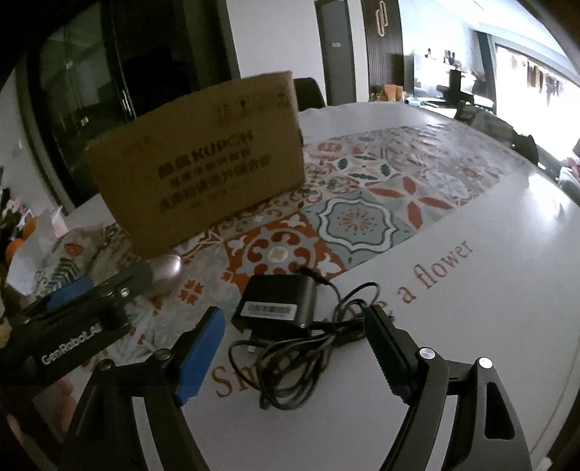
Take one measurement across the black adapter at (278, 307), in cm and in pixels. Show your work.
Physical size ≈ 5.3 cm
Endpoints: (237, 307), (314, 307)
Apparent size = 314 − 237 = 77 px
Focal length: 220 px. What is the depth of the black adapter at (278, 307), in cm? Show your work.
Distance = focal length × physical size ÷ apparent size = 220 × 5.3 ÷ 77 = 15.1 cm
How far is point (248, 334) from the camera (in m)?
0.140
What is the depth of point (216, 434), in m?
0.108
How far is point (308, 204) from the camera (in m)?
0.260
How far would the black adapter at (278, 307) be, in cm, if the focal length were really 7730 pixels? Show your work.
Distance = focal length × physical size ÷ apparent size = 7730 × 5.3 ÷ 77 = 532.1 cm
